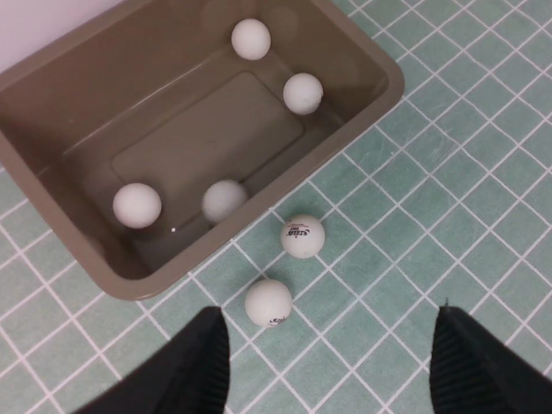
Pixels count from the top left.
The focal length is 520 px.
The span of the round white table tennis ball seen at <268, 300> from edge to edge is thirty-nine millimetres.
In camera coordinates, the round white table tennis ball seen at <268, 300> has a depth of four hundred twenty-seven millimetres.
